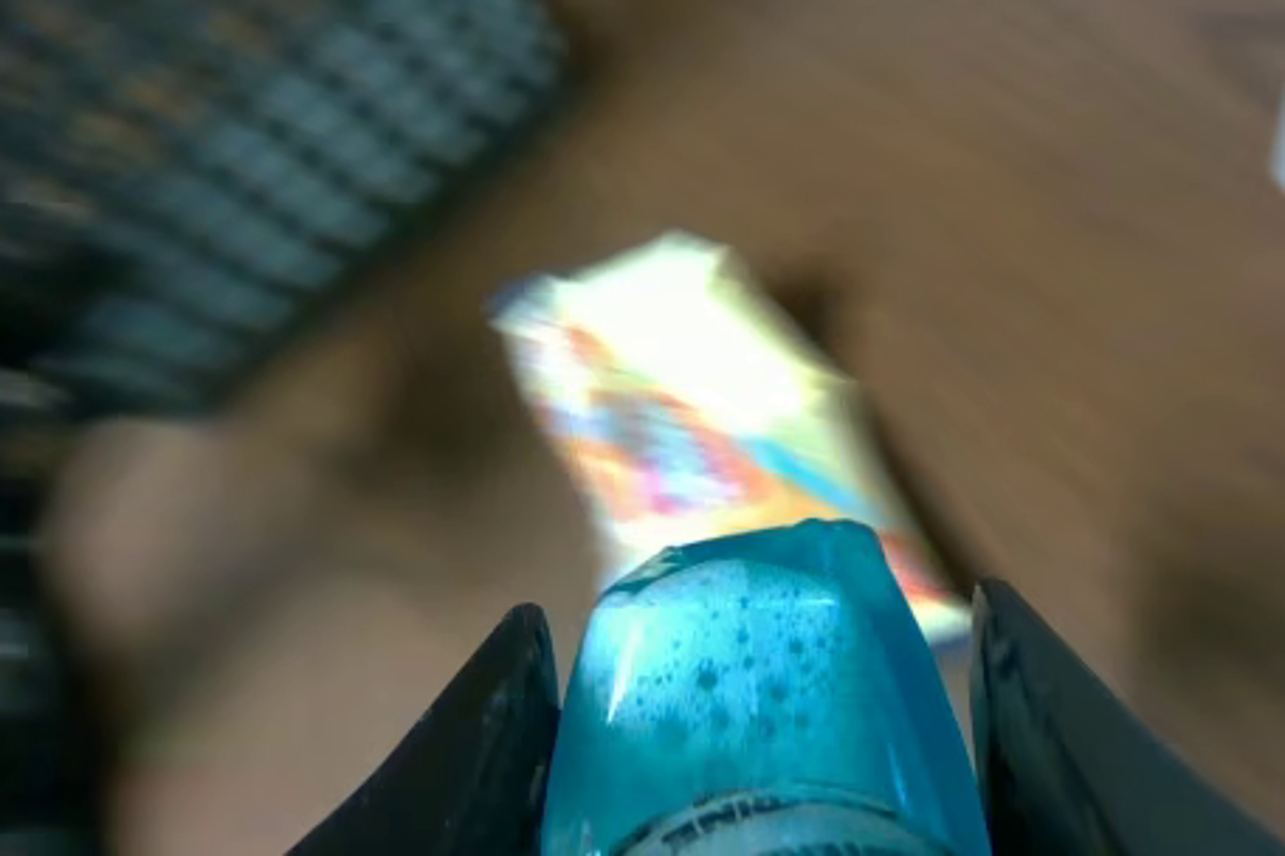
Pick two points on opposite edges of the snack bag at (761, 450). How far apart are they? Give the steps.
Actual size ≈ 11.1 cm
Opposite edges: (601, 531), (850, 406)
Apparent size = √((850 − 601)² + (531 − 406)²) = 279 px
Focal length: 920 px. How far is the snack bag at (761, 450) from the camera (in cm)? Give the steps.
Distance from the camera = focal length × actual size / apparent size = 920 × 11.1 / 279 = 36.6 cm
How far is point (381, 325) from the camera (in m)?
0.537
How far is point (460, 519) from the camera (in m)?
0.441
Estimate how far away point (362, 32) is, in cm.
43.5
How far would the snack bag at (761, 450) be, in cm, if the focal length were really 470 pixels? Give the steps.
Distance from the camera = focal length × actual size / apparent size = 470 × 11.1 / 279 = 18.7 cm
